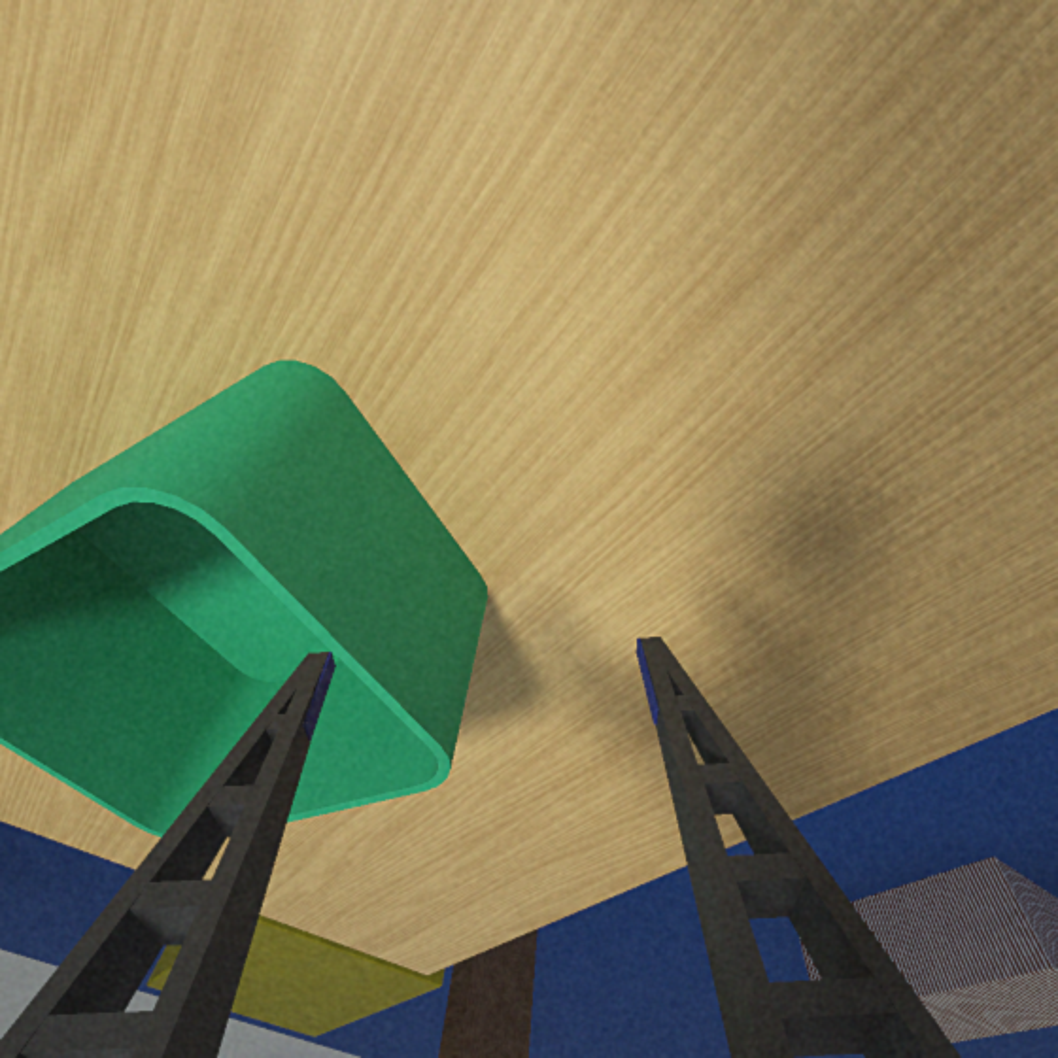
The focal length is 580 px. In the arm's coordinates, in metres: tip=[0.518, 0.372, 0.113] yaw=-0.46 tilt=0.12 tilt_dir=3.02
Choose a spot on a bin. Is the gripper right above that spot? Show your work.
Bin: at (203, 641)
Where the gripper would land: (531, 419)
Offset right in the image ≈ -0.167 m
Offset up in the image ≈ -0.118 m
Image right, in the arm's axes = (cos(yaw), sin(yaw)) = (cos(-0.46), sin(-0.46)) = (0.896, -0.444)
Image up, in the arm's axes = (-sin(yaw), cos(yaw)) = (0.444, 0.896)
Move = offset right × image right + offset up × image up = -0.167 × (0.896, -0.444) + (-0.118) × (0.444, 0.896) = (-0.202, -0.032) m
Goal = tip + move = (0.518, 0.372) + (-0.202, -0.032) = (0.316, 0.340) m
Length of the move = √((-0.202)² + (-0.032)²) = 0.205 m
Lined up (within 0.02 m)? 0.205 ≥ 0.02, so no
